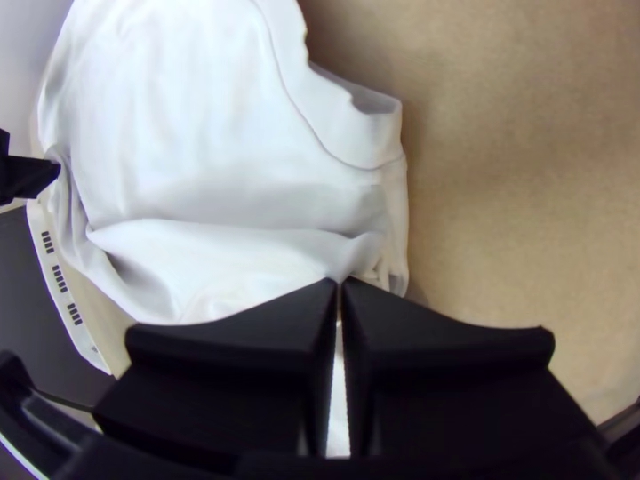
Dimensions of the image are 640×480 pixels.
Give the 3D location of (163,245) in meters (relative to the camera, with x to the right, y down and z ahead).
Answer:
(-0.114, 0.007, 0.201)

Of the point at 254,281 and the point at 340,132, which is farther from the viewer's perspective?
the point at 254,281

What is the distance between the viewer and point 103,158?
0.25 metres

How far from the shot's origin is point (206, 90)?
159 millimetres

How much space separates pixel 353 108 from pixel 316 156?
1.14 inches

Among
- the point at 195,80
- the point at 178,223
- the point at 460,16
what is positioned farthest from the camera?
the point at 178,223

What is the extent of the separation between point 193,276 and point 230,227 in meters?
0.06

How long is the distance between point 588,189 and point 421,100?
0.09 meters

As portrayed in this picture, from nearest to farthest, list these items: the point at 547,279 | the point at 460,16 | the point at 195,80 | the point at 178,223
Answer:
the point at 460,16, the point at 547,279, the point at 195,80, the point at 178,223

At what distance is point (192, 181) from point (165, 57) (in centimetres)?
9.4

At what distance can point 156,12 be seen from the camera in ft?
0.52

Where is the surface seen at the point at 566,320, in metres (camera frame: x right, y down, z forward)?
(0.125, 0.047, 0.115)

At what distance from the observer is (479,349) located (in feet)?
0.12

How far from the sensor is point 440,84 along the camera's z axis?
0.356 feet

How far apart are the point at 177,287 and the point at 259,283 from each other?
0.09 meters

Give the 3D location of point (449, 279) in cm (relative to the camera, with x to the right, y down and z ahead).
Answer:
(6.2, 2.0, 13.8)

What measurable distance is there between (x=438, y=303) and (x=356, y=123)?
97 mm

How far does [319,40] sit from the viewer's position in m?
0.12

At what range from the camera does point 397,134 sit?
111 mm

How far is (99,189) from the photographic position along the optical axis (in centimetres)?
25.9

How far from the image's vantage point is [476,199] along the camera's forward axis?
11.9 cm

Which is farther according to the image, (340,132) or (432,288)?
(432,288)

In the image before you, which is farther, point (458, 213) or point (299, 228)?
point (299, 228)
